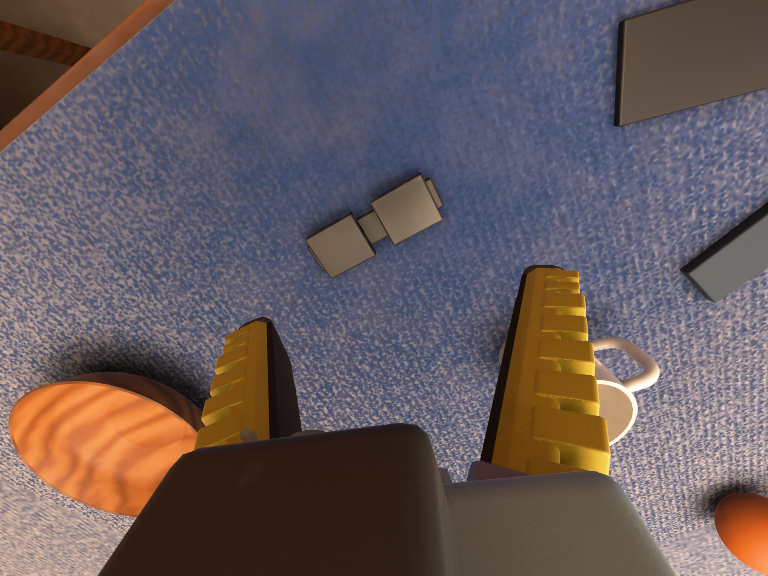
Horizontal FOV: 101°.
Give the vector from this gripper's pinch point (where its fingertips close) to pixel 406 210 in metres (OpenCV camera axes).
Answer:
(0.014, -0.081, 0.132)

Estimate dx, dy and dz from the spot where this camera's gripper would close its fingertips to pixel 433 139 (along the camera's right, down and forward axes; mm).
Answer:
(36, -137, 122)

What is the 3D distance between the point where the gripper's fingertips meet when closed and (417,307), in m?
0.191

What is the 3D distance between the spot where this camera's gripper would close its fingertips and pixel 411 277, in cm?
17.8

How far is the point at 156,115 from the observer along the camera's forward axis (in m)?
0.260

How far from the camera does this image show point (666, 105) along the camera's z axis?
24.4cm

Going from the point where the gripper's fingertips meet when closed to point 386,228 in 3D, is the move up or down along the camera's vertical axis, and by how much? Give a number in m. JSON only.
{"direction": "up", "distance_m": 0.067}

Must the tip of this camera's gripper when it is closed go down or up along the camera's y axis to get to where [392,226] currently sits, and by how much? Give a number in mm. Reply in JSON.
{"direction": "up", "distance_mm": 68}

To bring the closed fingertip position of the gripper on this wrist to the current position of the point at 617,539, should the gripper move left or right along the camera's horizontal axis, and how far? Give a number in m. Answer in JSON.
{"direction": "right", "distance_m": 0.023}

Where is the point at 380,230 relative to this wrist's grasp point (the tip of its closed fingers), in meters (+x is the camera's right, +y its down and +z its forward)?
(-0.008, -0.067, 0.149)

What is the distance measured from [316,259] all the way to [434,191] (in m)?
0.125

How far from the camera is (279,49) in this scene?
0.240 meters

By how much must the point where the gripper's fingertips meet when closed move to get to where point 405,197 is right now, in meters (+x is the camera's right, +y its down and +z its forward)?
(0.013, -0.091, 0.128)

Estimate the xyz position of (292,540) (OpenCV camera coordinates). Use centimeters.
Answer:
(-0.8, 2.1, 2.7)

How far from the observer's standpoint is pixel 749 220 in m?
0.282

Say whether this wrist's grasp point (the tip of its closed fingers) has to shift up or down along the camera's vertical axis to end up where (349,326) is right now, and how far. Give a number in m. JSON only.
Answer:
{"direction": "down", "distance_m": 0.027}

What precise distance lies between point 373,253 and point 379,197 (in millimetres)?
50

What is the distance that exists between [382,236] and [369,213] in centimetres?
2.4

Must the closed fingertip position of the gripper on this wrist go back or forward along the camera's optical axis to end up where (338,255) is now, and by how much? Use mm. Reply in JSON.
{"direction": "forward", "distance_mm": 150}

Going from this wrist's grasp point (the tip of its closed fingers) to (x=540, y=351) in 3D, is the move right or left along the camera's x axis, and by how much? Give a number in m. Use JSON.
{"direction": "right", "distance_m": 0.035}
